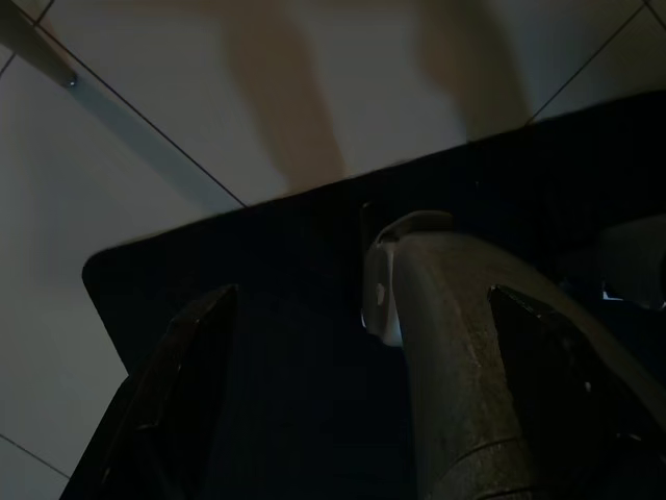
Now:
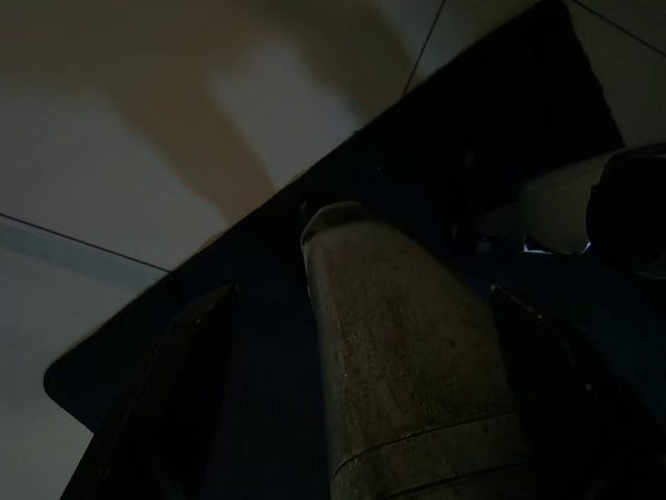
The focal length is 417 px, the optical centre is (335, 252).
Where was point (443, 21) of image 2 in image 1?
[585, 73]
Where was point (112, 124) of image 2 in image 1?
[253, 48]
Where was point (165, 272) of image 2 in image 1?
[241, 205]
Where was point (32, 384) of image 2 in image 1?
[69, 266]
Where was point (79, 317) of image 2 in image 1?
[141, 217]
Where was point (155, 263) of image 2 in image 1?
[235, 193]
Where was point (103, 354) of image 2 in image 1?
[148, 263]
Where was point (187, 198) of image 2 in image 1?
[291, 144]
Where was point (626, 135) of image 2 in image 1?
out of view
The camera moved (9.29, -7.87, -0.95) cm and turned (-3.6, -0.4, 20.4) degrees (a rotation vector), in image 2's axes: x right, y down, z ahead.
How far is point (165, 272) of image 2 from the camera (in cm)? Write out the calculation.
Match in image 1: (241, 205)
Lens distortion: small
Corrected for the turn = (241, 205) rotated by (3.6, 0.4, -20.4) degrees = (228, 214)
Disparity in x = 228 - 165 = 63 px
Pixels from centre = 228 - 335 = -107 px
Depth = (focal length · move right - pixels from centre · move ahead) / disparity = (417 · 9.29 - (-107) · (-0.95)) / 63 = (3873.93 - 101.65) / 63 = 3772.28 / 63 = 59.9 cm
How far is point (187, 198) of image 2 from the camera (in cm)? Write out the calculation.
Match in image 1: (291, 144)
Lens distortion: small
Corrected for the turn = (291, 144) rotated by (3.6, 0.4, -20.4) degrees = (253, 138)
Disparity in x = 253 - 187 = 66 px
Pixels from centre = 253 - 335 = -82 px
Depth = (focal length · move right - pixels from centre · move ahead) / disparity = (417 · 9.29 - (-82) · (-0.95)) / 66 = (3873.93 - 77.9) / 66 = 3796.03 / 66 = 57.5 cm
